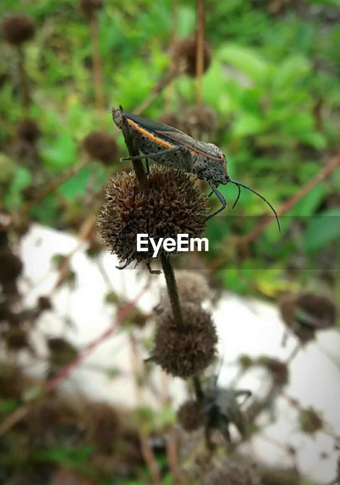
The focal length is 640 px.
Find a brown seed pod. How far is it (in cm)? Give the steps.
Pixel: (150, 212)
Opposite edges: (98, 229), (204, 194)
Size in pixels = sqrt((204 - 98)^2 + (229 - 194)^2) = 112 px
True size: about 1.8 cm
Depth = focal length * true size / size in pixels = 640 * 1.8 / 112 = 10.3 cm
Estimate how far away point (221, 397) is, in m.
0.14
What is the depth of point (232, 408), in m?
0.14
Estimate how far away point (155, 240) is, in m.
0.10
